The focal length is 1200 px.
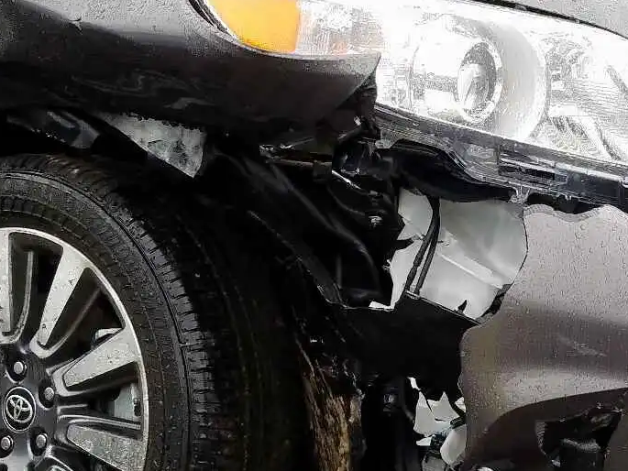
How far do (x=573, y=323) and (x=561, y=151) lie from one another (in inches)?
8.9

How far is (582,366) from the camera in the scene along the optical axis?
139 centimetres

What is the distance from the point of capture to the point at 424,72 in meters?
1.51

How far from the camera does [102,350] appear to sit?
1761 millimetres

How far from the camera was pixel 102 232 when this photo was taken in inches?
68.5

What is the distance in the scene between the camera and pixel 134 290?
1.70 metres

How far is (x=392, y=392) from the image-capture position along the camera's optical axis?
5.15 feet

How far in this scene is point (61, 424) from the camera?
183 cm

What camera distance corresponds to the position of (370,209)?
60.8 inches

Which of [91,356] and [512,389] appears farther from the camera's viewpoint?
[91,356]

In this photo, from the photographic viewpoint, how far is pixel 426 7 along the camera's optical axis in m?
1.53

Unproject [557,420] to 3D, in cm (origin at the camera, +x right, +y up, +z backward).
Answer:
(29, -22, -141)

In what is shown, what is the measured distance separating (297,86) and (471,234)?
0.29 m

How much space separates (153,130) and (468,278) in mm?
536

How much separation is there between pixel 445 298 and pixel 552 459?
24 cm

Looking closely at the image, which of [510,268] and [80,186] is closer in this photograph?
[510,268]

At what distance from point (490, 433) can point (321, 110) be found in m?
0.46

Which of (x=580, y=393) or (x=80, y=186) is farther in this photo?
(x=80, y=186)

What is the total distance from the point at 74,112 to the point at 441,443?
0.74 metres

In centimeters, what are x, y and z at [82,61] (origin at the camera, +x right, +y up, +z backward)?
(-32, 24, -171)

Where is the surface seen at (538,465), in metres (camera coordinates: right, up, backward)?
(0.28, -0.28, -1.45)
